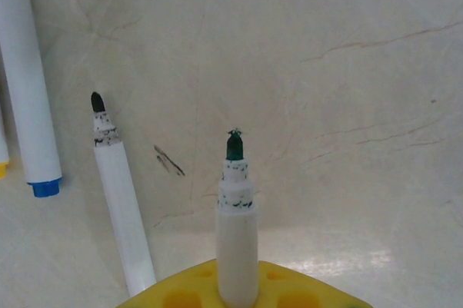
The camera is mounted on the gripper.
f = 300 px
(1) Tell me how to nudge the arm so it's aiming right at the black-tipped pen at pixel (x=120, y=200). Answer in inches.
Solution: 1.6 inches left and 0.7 inches up to line up with the black-tipped pen at pixel (x=120, y=200).
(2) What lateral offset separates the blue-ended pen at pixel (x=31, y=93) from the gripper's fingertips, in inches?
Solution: It comes to 2.6 inches left.
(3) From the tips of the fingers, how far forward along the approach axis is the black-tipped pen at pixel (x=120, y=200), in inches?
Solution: 0.7 inches in the pointing direction.
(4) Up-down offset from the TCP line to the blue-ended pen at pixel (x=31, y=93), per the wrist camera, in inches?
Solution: 2.0 inches up relative to the gripper axis.
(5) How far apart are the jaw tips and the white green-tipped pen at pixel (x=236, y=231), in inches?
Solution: The gap is 1.5 inches.
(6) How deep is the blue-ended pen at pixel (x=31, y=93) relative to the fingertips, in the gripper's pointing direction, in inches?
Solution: Looks like 1.1 inches.
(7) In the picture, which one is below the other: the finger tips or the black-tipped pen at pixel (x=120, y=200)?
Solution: The finger tips appear below the black-tipped pen at pixel (x=120, y=200) in the picture.
